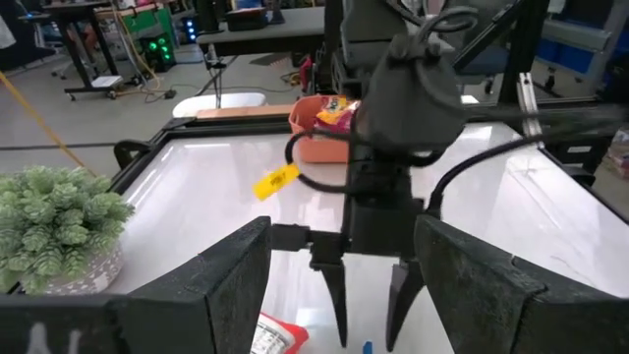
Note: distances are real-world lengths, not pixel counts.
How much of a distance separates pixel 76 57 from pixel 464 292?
480.5 centimetres

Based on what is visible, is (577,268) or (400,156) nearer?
(400,156)

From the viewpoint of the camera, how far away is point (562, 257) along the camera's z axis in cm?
36.1

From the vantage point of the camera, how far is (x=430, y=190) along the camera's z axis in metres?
0.485

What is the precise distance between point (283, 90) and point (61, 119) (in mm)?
2393

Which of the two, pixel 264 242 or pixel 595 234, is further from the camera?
pixel 595 234

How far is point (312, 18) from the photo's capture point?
3.583 ft

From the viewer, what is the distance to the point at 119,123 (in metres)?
3.154

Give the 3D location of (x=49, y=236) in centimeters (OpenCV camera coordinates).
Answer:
(-25.2, 5.3, 29.6)

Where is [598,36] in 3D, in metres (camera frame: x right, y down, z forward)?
(1.856, -0.945, 2.086)

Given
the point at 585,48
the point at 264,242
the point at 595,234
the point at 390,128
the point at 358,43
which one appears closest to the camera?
the point at 264,242

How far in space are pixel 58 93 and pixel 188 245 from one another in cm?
503.7

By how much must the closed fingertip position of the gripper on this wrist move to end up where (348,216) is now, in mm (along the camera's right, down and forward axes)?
(14, 10, 143)

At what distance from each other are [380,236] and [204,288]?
0.561 feet

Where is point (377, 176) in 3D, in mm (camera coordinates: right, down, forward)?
(48, -3, 251)

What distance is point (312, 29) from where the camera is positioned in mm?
966

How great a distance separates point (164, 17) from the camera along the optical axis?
487.5cm

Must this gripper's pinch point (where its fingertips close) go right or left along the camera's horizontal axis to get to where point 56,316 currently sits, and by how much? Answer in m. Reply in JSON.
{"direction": "left", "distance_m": 0.039}

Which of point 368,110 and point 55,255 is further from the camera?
point 55,255

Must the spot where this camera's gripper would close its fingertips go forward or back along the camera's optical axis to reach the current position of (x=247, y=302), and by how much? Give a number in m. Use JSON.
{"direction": "back", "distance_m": 0.030}

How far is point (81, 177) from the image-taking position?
35.6cm

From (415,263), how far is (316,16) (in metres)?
1.064

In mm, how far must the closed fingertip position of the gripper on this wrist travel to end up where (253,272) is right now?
38

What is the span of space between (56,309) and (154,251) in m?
0.431

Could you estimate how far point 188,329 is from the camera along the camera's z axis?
0.170 ft

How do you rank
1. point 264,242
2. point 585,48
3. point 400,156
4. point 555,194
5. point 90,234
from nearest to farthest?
point 264,242 → point 400,156 → point 90,234 → point 555,194 → point 585,48

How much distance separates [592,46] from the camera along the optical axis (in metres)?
2.135
